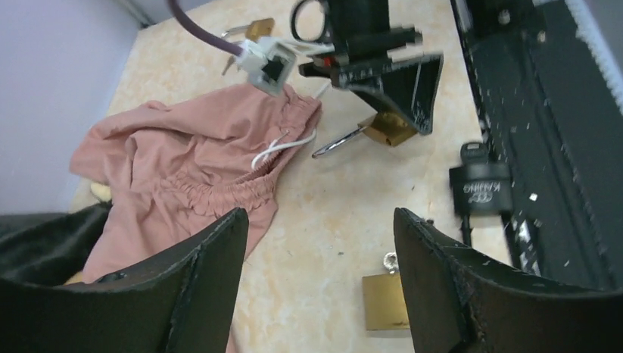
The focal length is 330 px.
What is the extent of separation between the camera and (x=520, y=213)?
0.299 meters

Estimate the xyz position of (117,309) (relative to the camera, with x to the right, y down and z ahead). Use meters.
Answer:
(-0.032, 0.022, 0.055)

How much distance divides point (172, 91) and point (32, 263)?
38.3cm

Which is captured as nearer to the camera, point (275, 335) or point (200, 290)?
point (200, 290)

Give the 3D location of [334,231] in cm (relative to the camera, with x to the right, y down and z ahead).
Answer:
(2.7, 6.3, 37.6)

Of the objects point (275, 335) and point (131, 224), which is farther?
point (131, 224)

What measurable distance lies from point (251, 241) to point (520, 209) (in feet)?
0.968

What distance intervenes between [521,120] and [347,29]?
0.693 feet

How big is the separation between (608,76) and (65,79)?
887 mm

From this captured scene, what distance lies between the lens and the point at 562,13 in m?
0.356

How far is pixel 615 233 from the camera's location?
0.260 metres

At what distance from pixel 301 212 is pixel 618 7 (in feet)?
1.338

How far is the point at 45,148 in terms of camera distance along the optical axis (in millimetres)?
627

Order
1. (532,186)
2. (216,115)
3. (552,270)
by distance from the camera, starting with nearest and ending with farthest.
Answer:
(552,270), (532,186), (216,115)

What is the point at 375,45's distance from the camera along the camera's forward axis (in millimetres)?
261

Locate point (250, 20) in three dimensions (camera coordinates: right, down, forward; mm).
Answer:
(-119, -304, 634)

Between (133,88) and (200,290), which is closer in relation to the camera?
(200,290)

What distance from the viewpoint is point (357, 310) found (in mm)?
329

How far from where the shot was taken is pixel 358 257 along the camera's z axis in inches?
13.81

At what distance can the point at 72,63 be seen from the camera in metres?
0.700

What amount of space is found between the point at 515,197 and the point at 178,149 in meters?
0.448

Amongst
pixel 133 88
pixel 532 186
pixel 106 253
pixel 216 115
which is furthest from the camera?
pixel 133 88

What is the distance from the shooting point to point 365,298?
1.035 feet
